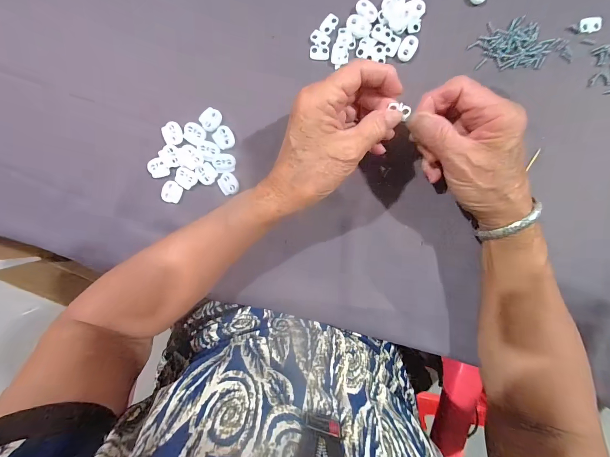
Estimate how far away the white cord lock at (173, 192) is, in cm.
28.9
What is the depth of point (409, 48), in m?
0.266
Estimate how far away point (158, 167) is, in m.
0.284
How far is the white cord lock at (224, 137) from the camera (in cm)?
28.3
